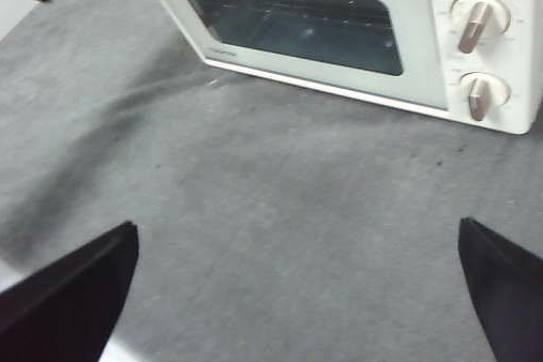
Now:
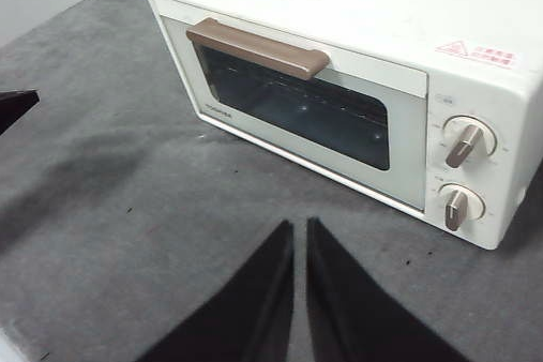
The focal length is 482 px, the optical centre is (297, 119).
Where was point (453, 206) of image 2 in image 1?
[475, 95]
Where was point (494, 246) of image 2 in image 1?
[525, 130]
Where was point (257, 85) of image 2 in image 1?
[253, 15]
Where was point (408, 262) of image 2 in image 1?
[440, 163]
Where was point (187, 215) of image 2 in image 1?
[214, 161]
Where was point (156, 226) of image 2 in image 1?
[186, 176]
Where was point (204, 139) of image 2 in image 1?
[215, 85]
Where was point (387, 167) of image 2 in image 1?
[401, 71]
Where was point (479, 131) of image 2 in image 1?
[488, 6]
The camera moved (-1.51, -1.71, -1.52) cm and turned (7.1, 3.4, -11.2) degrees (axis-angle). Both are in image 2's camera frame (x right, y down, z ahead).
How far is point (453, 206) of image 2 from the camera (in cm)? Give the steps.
In image 1: (475, 95)
Lens distortion: small
Without the rotation = (475, 95) rotated by (-7.1, -3.4, 11.2) degrees = (440, 186)
Disparity in y = 186 - 206 = -20 px
Pixels from centre = 186 - 119 = 67 px
Depth = (focal length * move down - pixels from centre * move ahead) / disparity = (482 * (-1.71) - 67 * (-1.52)) / (-20) = (-824.22 - (-101.84)) / (-20) = -722.38 / (-20) = 36.1 cm
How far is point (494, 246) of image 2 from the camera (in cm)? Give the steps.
In image 1: (525, 130)
Lens distortion: small
Without the rotation = (525, 130) rotated by (-7.1, -3.4, 11.2) degrees = (482, 230)
Disparity in y = 230 - 246 = -16 px
Pixels from centre = 230 - 119 = 111 px
Depth = (focal length * move down - pixels from centre * move ahead) / disparity = (482 * (-1.71) - 111 * (-1.52)) / (-16) = (-824.22 - (-168.72)) / (-16) = -655.5 / (-16) = 41.0 cm
